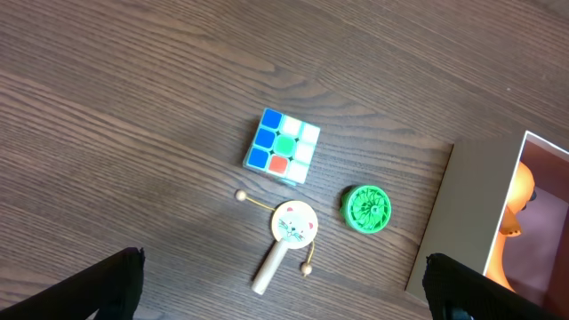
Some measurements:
In a horizontally flipped copy of this photo, which side would the coloured puzzle cube located at (283, 146) be on compared with the orange toy, left or right?
=> right
If this photo were rotated 90 degrees counterclockwise, would the orange toy end up nearer the bottom or top?
=> top
For the green round disc to stay on its side of the gripper but get farther away, must it move left or right in the camera's view?
=> right
